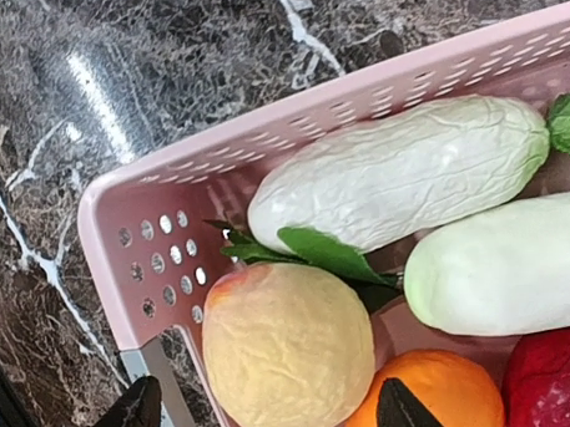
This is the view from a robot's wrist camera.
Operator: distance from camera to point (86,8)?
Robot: roughly 22.6 cm
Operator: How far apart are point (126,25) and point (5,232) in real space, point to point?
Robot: roughly 16.9 cm
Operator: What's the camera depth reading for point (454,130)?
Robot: roughly 14.8 cm
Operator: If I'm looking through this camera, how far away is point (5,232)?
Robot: roughly 26.0 cm
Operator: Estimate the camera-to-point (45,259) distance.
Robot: roughly 25.4 cm
